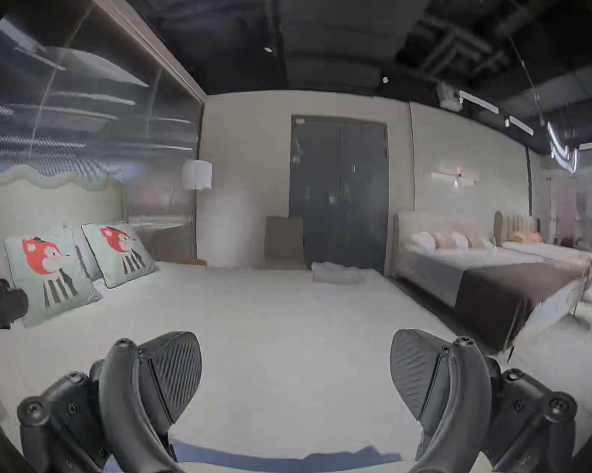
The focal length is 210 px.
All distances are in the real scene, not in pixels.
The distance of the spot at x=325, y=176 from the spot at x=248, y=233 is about 1.33 m.
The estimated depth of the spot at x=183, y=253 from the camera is 2.53 m.
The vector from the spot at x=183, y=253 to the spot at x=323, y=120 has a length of 2.67 m.
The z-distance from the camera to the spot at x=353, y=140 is 2.80 m.
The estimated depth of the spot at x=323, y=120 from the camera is 2.77 m.
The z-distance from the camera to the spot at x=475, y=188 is 2.81 m.
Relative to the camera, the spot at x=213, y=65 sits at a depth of 2.65 m.
